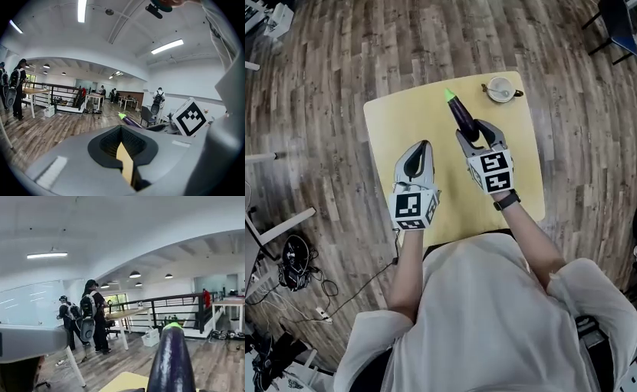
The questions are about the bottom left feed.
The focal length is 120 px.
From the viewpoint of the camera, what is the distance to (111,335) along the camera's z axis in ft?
13.612

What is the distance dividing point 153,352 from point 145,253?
2.493 m

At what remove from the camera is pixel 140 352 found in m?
2.249

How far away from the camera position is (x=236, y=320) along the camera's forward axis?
6.291ft

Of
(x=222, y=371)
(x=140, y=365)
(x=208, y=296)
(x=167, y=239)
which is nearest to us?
(x=222, y=371)

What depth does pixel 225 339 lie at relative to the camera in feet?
5.424

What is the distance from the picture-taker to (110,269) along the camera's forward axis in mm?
4429

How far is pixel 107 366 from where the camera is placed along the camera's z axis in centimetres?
201.7

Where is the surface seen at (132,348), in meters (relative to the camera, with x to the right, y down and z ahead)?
(0.152, 1.215, 2.525)

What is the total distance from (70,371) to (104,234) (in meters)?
4.298

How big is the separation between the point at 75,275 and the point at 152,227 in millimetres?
3789

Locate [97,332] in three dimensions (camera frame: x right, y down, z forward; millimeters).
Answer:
(-638, 884, 2904)

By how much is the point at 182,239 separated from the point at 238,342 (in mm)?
2497

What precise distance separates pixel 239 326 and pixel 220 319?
137.2 centimetres

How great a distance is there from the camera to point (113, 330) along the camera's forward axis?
4.216 m

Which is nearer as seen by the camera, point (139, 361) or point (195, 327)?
point (139, 361)

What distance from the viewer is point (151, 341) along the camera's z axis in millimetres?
2397

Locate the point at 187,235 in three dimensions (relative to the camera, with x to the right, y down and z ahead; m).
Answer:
(1.250, -1.356, 2.307)

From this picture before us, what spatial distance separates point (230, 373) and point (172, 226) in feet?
10.292

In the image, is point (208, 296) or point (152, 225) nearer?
point (208, 296)

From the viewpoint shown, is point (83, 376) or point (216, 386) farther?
point (83, 376)

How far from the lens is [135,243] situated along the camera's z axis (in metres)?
3.502

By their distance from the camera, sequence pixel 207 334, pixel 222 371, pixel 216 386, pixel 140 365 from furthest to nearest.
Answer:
pixel 207 334 → pixel 140 365 → pixel 222 371 → pixel 216 386
